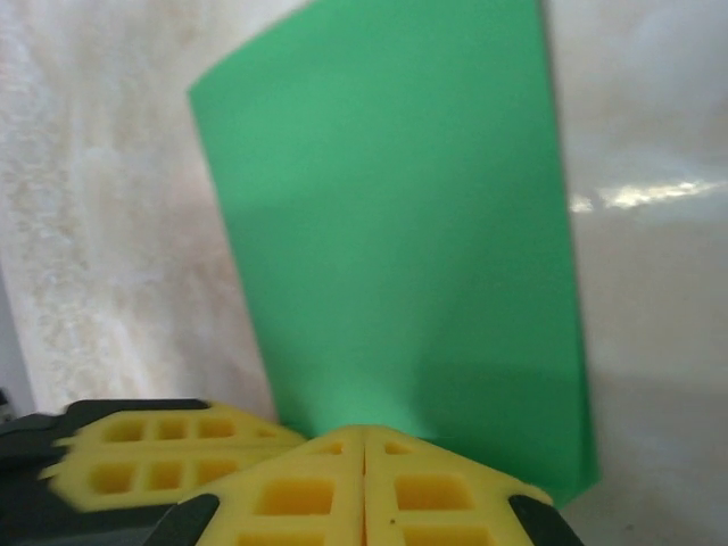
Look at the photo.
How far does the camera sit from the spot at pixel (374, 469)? 70 millimeters.
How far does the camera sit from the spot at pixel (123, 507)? 97 millimeters.
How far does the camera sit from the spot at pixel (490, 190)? 80 millimeters.
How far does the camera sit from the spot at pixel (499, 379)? 86 millimeters.
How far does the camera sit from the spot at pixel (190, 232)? 160 millimeters.
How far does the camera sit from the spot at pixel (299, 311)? 125 millimeters.
